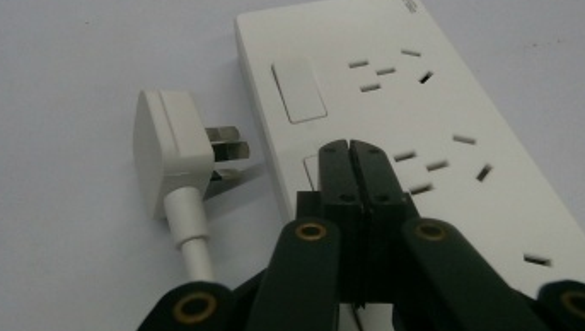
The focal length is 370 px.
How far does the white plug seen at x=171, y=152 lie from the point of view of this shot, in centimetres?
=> 11 cm.
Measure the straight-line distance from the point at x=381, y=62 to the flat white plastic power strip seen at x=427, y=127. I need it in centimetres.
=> 3 cm.
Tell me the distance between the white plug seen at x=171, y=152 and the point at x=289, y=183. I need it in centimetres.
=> 4 cm.
